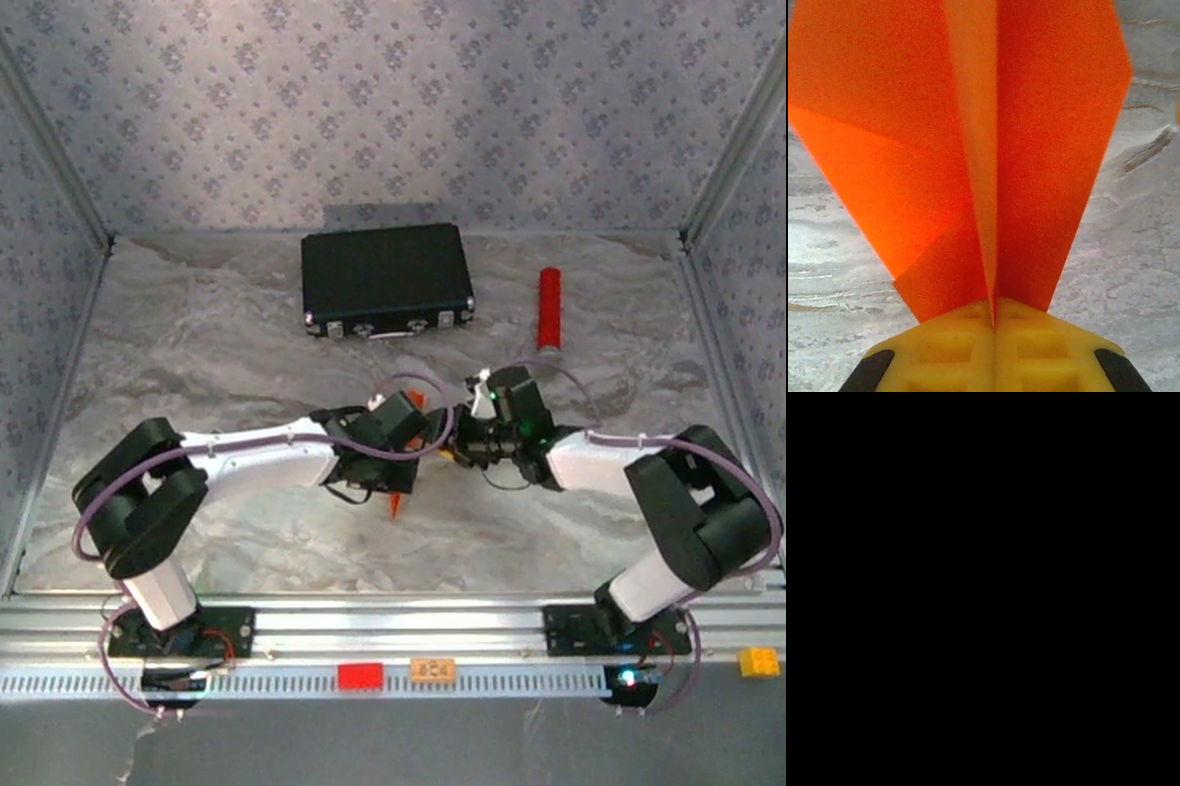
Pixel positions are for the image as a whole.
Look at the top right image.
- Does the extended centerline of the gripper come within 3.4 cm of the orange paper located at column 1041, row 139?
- no
